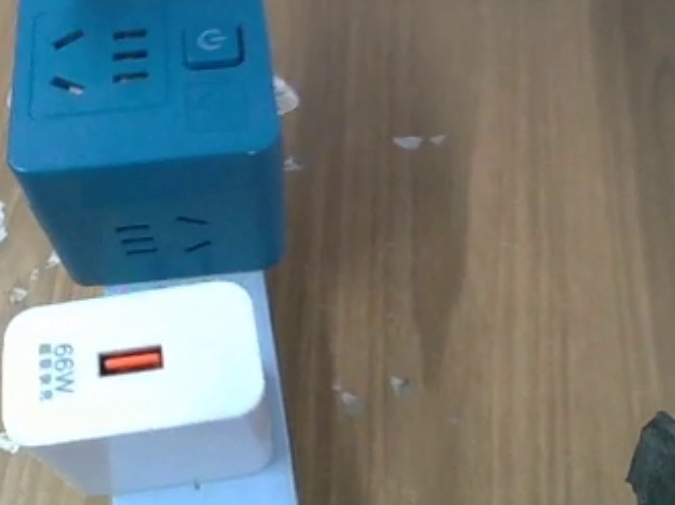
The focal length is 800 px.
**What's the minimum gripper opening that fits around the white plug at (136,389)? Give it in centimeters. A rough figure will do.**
5 centimeters

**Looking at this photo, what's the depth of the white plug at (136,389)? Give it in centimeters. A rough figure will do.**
15 centimeters

